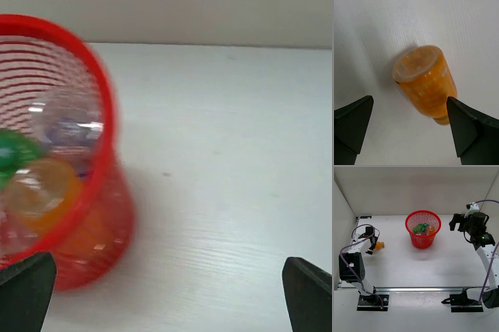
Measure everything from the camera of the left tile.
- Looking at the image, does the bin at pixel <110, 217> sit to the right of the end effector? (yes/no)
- no
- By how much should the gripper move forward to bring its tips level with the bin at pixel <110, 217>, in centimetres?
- 18.9 centimetres
